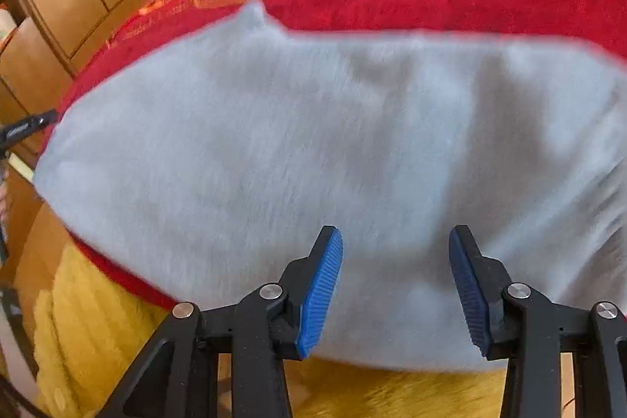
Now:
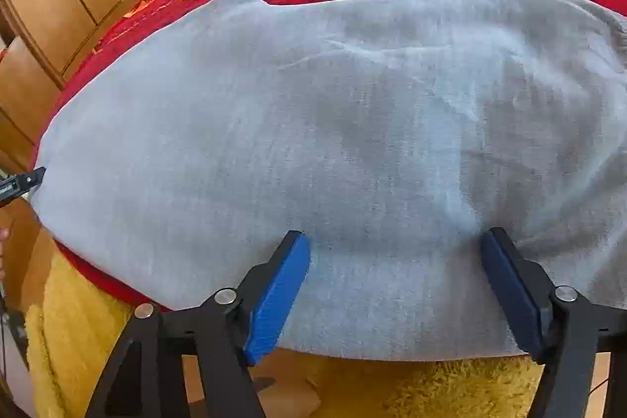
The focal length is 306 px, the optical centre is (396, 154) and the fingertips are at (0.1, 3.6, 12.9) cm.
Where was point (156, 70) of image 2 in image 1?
[177, 80]
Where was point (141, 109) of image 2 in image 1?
[163, 118]
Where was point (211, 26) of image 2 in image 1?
[230, 45]
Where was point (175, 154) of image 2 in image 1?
[197, 166]
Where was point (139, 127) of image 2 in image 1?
[161, 136]
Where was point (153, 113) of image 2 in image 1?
[175, 123]
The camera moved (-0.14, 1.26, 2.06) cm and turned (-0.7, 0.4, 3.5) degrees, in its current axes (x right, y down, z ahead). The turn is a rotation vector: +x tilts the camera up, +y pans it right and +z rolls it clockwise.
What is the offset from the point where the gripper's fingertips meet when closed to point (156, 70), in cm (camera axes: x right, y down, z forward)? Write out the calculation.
In image 1: (177, 80)
Lens distortion: too large to triangulate
Depth by eye: about 18.1 cm
Right of the camera: about -19.3 cm
Down from the camera: about -6.8 cm
From the fingertips = (right, down, depth) - fingertips = (-19.3, -6.8, 18.1) - (0.1, 3.6, 12.9) = (-19.4, -10.4, 5.2) cm
Is that point where the fingertips would close? no
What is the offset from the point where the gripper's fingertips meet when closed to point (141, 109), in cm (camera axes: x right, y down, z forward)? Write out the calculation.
In image 1: (163, 118)
Lens distortion: too large to triangulate
Depth by eye: about 16.2 cm
Right of the camera: about -18.5 cm
Down from the camera: about -3.3 cm
From the fingertips = (right, down, depth) - fingertips = (-18.5, -3.3, 16.2) - (0.1, 3.6, 12.9) = (-18.6, -6.9, 3.3) cm
Is that point where the fingertips would close? no
